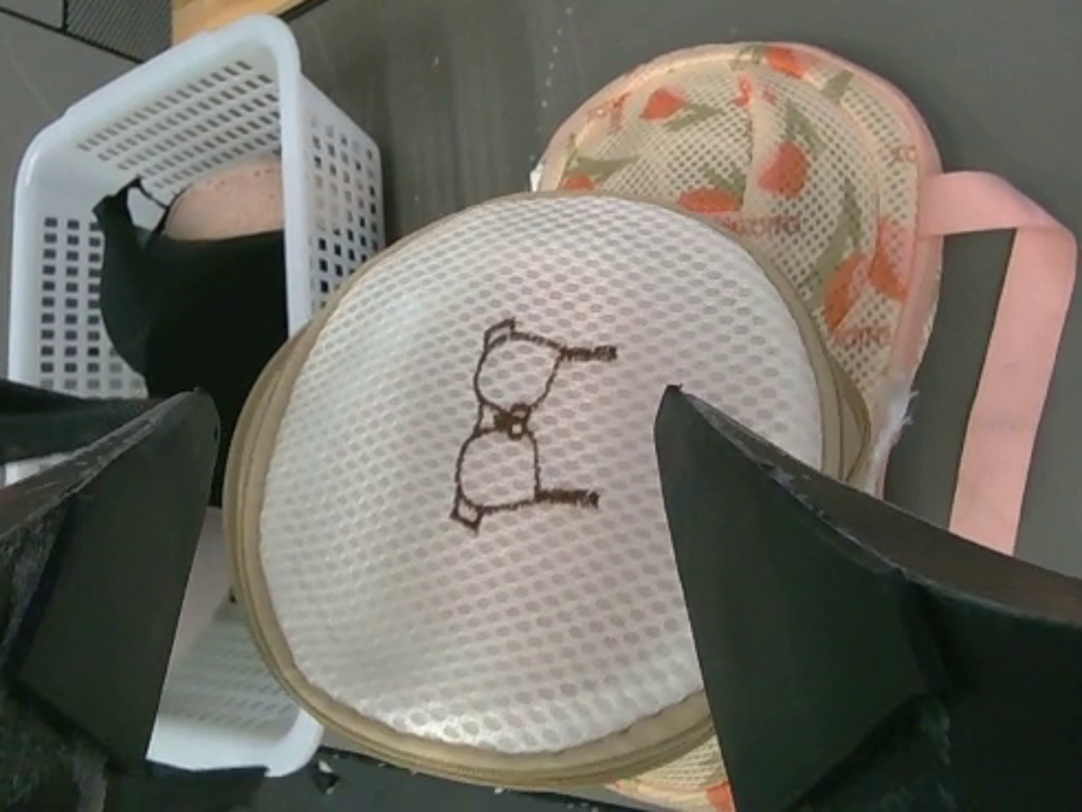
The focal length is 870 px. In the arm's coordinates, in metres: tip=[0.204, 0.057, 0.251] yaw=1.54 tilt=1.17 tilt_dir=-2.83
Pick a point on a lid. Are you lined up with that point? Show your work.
Lid: at (546, 507)
Spot straight below the gripper: (632, 419)
Offset right in the picture ≈ -0.017 m
Offset up in the picture ≈ -0.021 m
Picture right, in the arm's axes = (cos(yaw), sin(yaw)) = (cos(1.54), sin(1.54)) = (0.031, 1.000)
Picture up, in the arm's axes = (-sin(yaw), cos(yaw)) = (-1.000, 0.031)
Move = offset right · picture right + offset up · picture up = -0.017 · (0.031, 1.000) + (-0.021) · (-1.000, 0.031) = (0.020, -0.018) m
Target = tip + move = (0.204, 0.057) + (0.020, -0.018) = (0.224, 0.039) m
Length of the move = √(0.020² + (-0.018)²) = 0.027 m
Lined up (within 0.02 m)? 0.027 ≥ 0.02, so no
